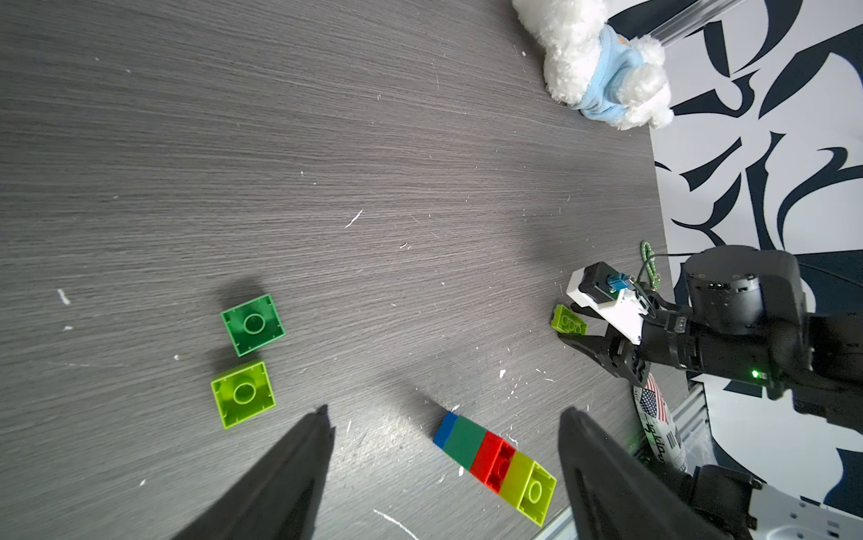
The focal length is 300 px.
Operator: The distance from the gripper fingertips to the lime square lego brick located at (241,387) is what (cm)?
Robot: about 18.7 cm
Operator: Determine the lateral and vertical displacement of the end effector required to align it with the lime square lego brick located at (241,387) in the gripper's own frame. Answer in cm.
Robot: left: 14.1 cm, down: 8.4 cm
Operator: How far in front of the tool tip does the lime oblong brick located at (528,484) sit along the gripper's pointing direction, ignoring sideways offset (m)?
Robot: about 0.065 m
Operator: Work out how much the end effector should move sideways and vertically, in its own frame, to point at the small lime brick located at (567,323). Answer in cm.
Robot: right: 18.1 cm, down: 17.6 cm
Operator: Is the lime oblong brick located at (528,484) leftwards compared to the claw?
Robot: no
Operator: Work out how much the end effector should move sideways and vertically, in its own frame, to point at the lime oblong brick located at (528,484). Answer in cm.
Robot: right: 6.6 cm, down: 15.0 cm
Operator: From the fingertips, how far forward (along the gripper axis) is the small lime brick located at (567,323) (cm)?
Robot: about 27.7 cm
